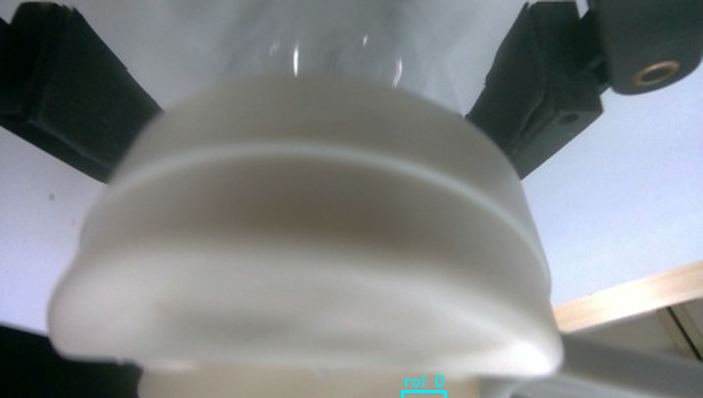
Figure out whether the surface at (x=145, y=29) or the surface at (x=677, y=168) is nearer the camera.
The surface at (x=145, y=29).
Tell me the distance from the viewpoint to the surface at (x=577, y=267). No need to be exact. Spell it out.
Twenty-three centimetres.
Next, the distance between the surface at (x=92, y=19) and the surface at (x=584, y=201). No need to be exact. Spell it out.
Twenty-three centimetres.
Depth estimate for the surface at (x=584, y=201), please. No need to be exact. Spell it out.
Eighteen centimetres.
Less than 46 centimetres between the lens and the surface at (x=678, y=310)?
No.
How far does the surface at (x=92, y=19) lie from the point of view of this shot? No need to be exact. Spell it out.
Thirteen centimetres.
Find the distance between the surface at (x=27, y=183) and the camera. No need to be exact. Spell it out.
Twenty centimetres.
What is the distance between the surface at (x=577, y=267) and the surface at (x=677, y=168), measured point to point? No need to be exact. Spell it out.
Eight centimetres.
